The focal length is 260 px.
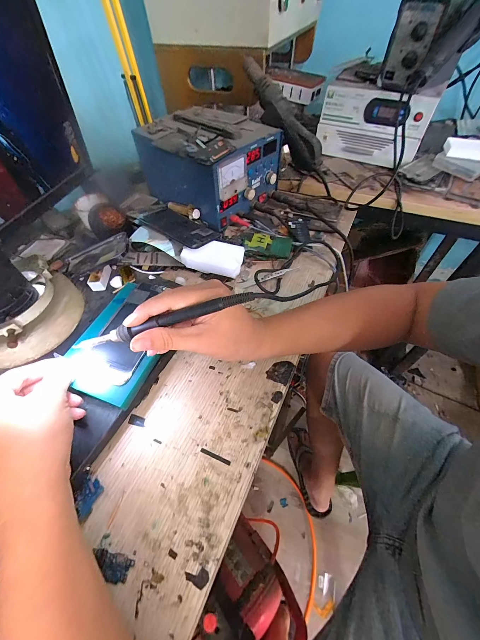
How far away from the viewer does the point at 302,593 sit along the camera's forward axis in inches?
29.05

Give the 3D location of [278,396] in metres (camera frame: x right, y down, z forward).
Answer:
(0.049, 0.096, 0.327)

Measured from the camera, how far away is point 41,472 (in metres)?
0.198

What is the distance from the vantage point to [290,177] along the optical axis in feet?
2.120

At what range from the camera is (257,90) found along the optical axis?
72.3cm

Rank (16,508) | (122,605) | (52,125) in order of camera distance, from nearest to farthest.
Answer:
(16,508) → (122,605) → (52,125)

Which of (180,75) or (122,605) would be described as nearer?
(122,605)

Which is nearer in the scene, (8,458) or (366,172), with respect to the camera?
(8,458)

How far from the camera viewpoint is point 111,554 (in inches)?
9.57

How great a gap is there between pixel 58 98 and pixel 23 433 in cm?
52.5

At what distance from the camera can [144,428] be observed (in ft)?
1.017

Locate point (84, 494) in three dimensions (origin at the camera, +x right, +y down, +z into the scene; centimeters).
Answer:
(-16.1, 18.1, 26.9)

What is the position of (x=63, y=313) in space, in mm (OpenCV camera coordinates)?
(-147, -5, 217)

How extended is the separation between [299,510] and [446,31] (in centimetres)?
120.2

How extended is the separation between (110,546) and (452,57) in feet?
2.903

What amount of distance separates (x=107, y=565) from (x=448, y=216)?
2.668 ft

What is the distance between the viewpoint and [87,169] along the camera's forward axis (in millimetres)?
523

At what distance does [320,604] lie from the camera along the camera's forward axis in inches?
28.88

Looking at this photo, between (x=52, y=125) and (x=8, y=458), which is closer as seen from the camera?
(x=8, y=458)

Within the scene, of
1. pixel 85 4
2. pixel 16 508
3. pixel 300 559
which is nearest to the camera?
pixel 16 508

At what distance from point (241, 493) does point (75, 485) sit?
17.3 cm

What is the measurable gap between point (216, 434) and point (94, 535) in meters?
0.148

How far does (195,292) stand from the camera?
0.870ft
